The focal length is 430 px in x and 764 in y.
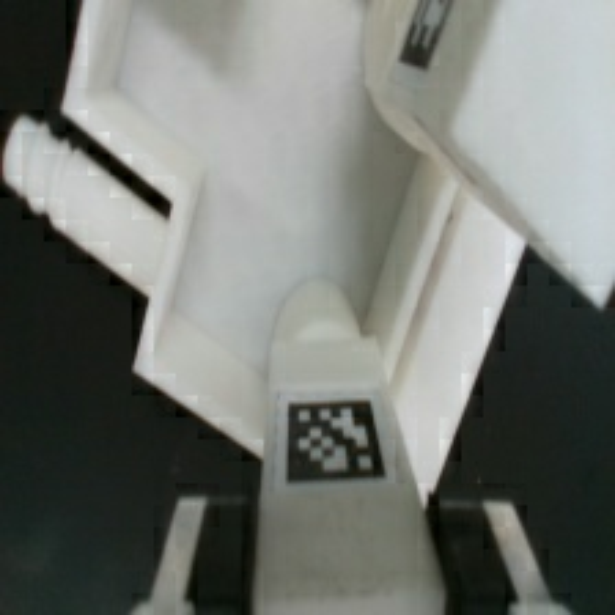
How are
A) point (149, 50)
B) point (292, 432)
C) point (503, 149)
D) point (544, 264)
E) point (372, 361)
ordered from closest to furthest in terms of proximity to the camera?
point (503, 149) < point (292, 432) < point (372, 361) < point (149, 50) < point (544, 264)

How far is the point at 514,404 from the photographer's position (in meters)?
0.171

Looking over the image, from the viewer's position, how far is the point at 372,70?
11.9cm

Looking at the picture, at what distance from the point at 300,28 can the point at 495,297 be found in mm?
76

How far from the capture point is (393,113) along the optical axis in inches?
4.48

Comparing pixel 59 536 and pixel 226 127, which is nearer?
pixel 226 127

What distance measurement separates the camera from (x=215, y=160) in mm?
142

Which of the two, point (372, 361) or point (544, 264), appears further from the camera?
point (544, 264)

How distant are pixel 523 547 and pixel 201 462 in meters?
0.121

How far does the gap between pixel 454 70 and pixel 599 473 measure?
0.532 ft

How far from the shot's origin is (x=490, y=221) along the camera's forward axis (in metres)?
0.126

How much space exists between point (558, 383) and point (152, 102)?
0.524 feet

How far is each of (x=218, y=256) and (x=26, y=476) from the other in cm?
8.7

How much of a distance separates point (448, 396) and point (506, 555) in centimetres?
6.6

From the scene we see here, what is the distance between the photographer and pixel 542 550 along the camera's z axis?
0.607 ft

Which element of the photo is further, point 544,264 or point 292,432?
point 544,264

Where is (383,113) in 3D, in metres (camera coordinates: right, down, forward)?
(0.022, -0.033, 0.137)

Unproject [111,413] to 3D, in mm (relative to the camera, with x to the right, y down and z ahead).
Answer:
(-73, 23, 158)

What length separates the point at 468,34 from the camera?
6.4 centimetres

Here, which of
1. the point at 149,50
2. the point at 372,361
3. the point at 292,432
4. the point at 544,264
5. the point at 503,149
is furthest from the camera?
the point at 544,264

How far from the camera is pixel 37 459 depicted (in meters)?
0.159

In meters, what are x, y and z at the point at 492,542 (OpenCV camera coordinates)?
(0.030, 0.022, 0.072)

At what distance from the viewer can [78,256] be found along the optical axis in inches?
5.78
